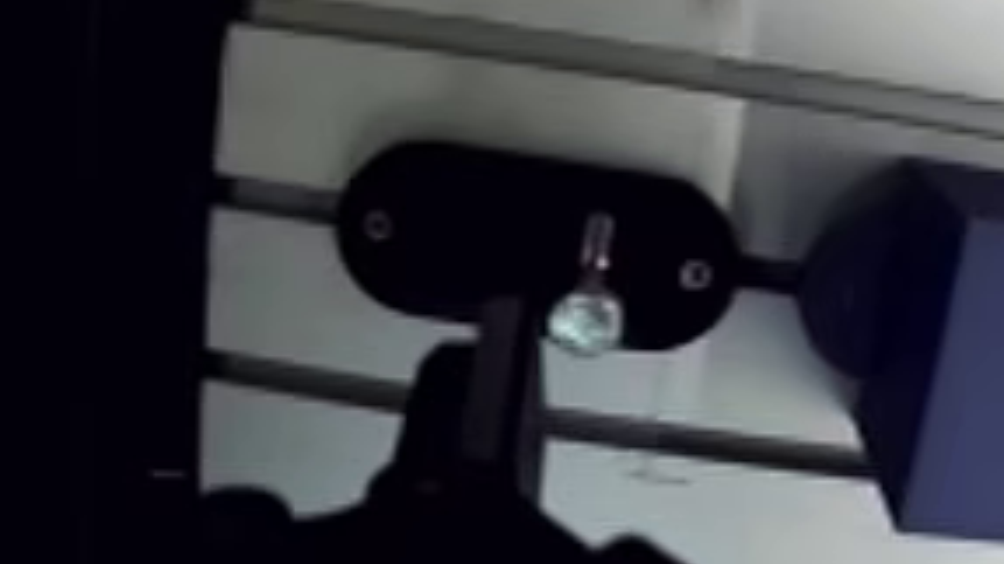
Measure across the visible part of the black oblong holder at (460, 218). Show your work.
True size ~ 10.5 cm
Edges: (336, 214), (741, 276)
Size in the image = sqrt((741 - 336)**2 + (276 - 214)**2) = 410 px
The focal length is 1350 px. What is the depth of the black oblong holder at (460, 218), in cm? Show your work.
Depth = focal length * true size / size in the image = 1350 * 10.5 / 410 = 34.6 cm
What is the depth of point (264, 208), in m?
0.35
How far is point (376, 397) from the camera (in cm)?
36.6
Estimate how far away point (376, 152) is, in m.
0.35
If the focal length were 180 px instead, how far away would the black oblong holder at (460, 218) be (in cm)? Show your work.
Depth = focal length * true size / size in the image = 180 * 10.5 / 410 = 4.6 cm
